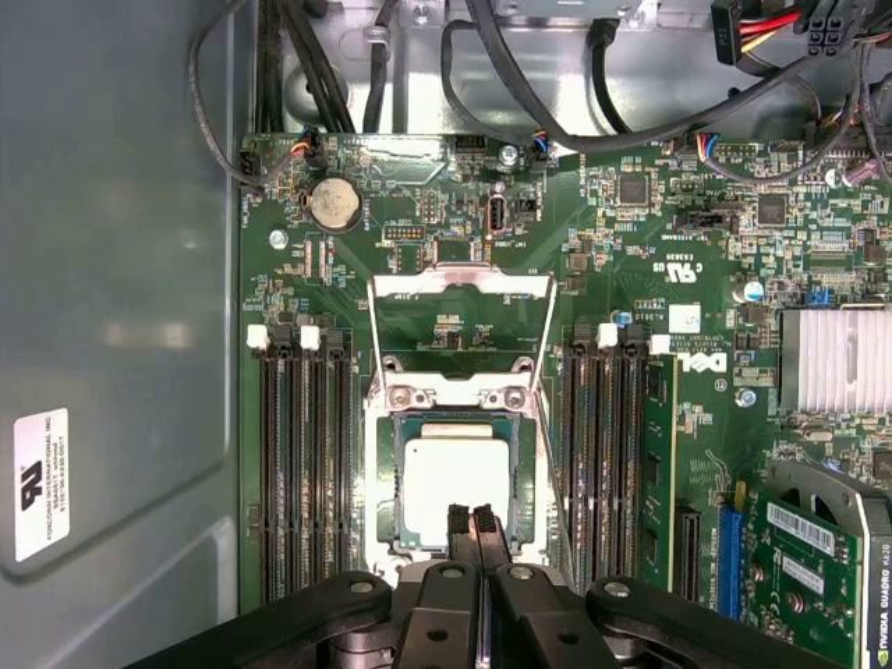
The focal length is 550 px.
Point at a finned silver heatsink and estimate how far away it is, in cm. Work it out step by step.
Location: (838, 351)
Opposite edges: (836, 311), (836, 411)
Apparent size = 411 − 311 = 100 px
Actual size ≈ 4.1 cm
Distance = focal length × actual size ÷ apparent size = 550 × 4.1 ÷ 100 = 22.6 cm
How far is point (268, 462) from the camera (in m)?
0.230
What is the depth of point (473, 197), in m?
0.231
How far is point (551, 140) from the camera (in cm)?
23.1
